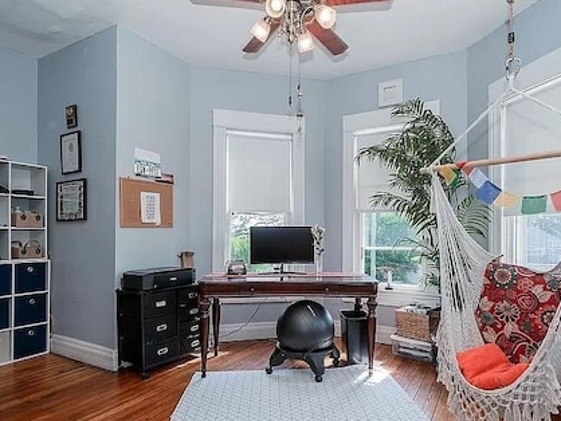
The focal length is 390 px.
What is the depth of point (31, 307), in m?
3.45
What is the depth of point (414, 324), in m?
3.49
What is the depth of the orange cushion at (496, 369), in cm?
185.9
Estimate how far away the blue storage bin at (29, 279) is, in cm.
345.1
